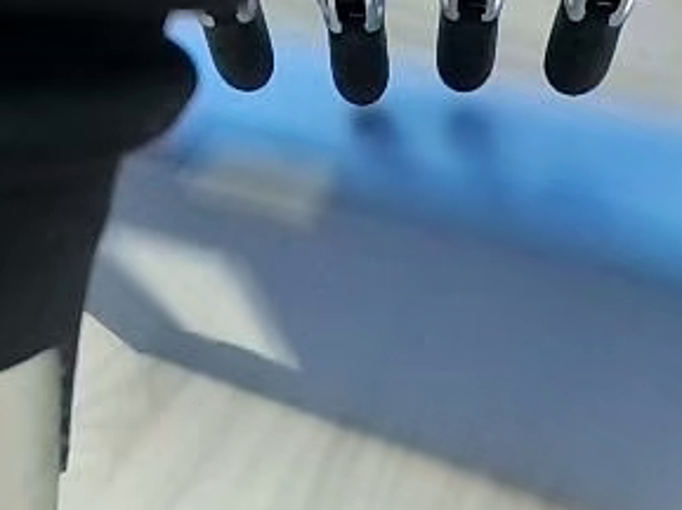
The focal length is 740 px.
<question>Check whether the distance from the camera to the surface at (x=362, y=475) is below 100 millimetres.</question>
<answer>No.</answer>
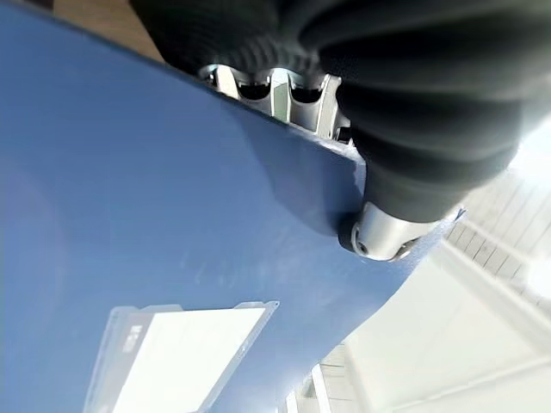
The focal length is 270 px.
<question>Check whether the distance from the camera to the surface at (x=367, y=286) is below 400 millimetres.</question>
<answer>Yes.</answer>
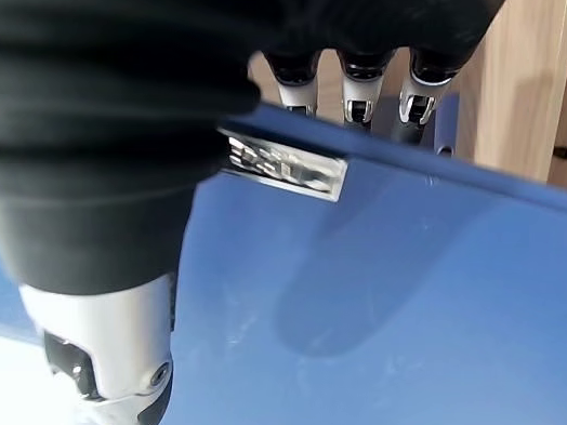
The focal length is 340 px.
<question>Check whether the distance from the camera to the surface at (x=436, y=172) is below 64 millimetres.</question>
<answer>No.</answer>
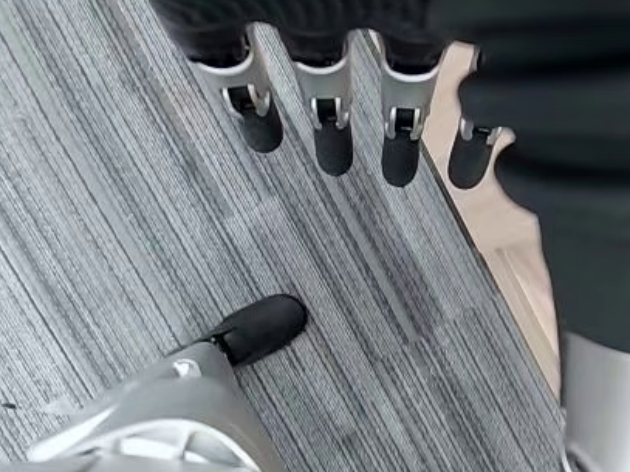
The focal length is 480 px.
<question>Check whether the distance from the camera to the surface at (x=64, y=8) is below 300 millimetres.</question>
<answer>No.</answer>
